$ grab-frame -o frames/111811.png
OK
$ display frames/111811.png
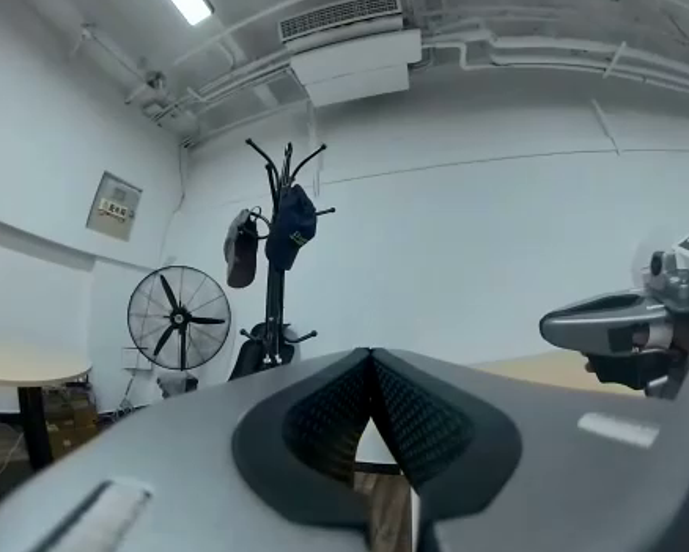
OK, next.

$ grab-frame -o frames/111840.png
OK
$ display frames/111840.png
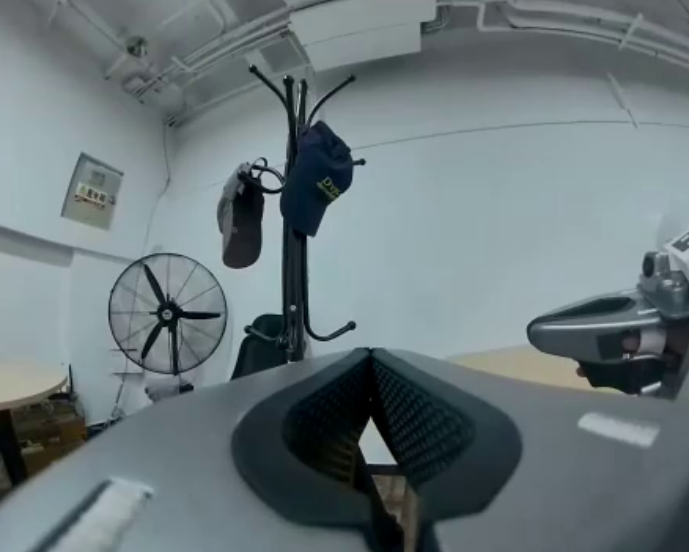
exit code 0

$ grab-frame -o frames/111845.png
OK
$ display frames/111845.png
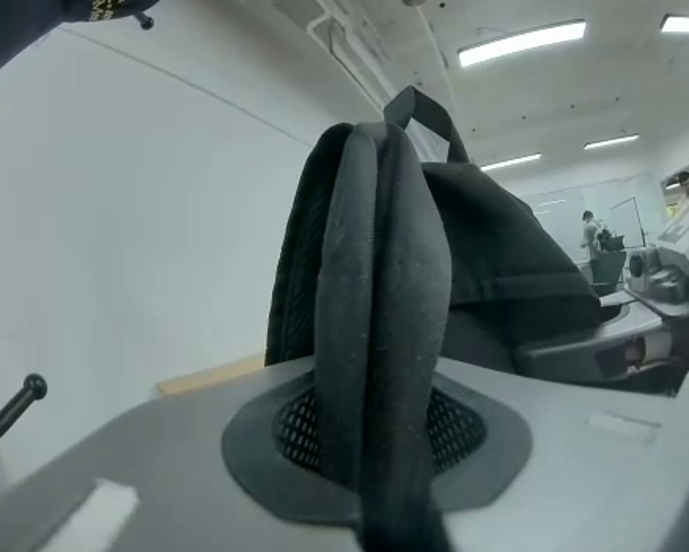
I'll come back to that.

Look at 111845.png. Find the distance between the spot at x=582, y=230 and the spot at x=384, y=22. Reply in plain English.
As the crow flies, the spot at x=582, y=230 to the spot at x=384, y=22 is 4.87 m.
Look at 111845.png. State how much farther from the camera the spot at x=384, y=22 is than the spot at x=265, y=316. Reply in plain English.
Taking the spot at x=265, y=316 as the reference, the spot at x=384, y=22 is farther away by 0.25 m.
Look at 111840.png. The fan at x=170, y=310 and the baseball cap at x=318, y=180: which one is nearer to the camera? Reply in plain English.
Of the baseball cap at x=318, y=180 and the fan at x=170, y=310, the one nearer the lens is the baseball cap.
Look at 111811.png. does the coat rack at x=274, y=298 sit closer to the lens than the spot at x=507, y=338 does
Yes
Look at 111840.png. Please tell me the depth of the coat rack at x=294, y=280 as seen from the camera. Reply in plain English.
The coat rack at x=294, y=280 lies at roughly 0.48 m from the camera.
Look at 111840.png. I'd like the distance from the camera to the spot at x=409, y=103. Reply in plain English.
The z-distance from the camera to the spot at x=409, y=103 is 1.35 m.
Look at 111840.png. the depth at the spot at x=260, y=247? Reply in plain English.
Relative to the camera, the spot at x=260, y=247 sits at a depth of 0.63 m.
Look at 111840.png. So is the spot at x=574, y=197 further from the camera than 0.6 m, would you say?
Yes
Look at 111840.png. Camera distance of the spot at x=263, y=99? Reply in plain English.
The range from the camera to the spot at x=263, y=99 is 1.69 m.
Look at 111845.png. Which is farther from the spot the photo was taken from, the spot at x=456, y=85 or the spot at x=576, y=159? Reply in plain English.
Of the spot at x=456, y=85 and the spot at x=576, y=159, the one farther from the camera is the spot at x=576, y=159.
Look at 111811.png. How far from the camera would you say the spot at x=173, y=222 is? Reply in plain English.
The distance from the camera to the spot at x=173, y=222 is 2.22 m.
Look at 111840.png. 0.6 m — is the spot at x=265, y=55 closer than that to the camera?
No
